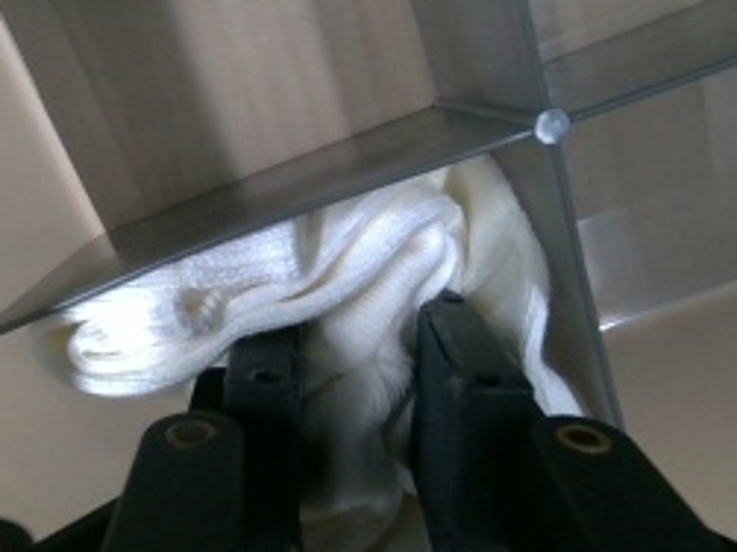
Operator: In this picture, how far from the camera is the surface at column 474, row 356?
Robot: Approx. 79 mm.
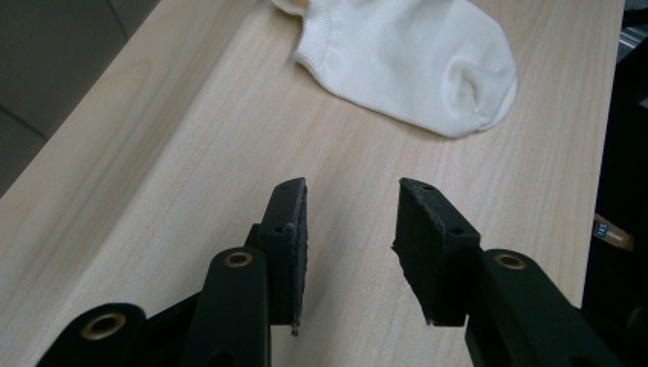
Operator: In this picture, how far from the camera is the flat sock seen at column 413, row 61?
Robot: Approx. 179 mm.
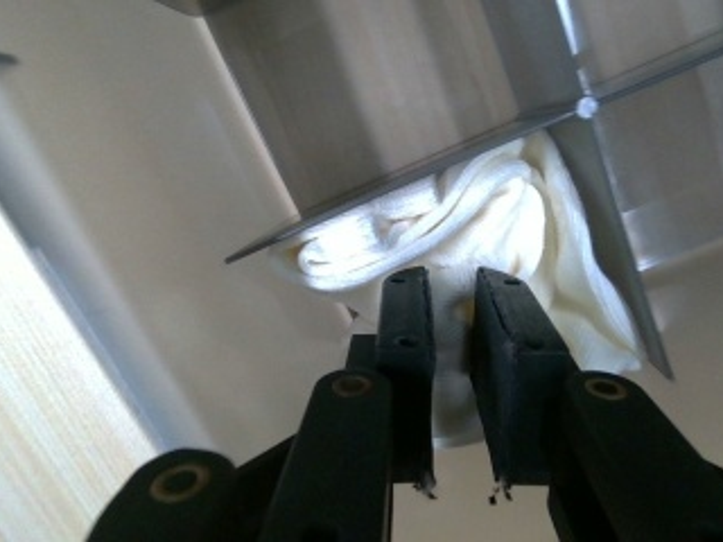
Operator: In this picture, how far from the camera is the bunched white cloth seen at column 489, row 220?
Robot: Approx. 99 mm.
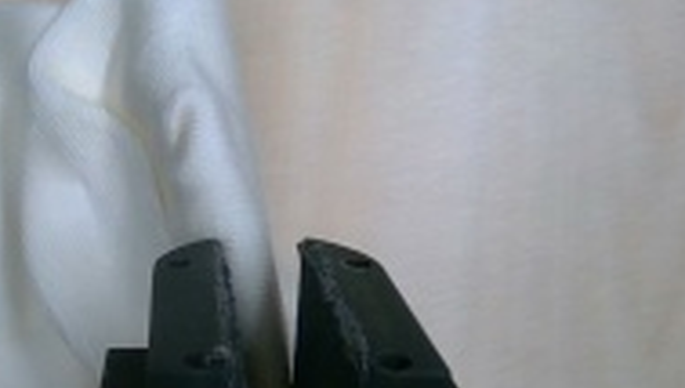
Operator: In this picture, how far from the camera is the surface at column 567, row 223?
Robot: Approx. 165 mm.
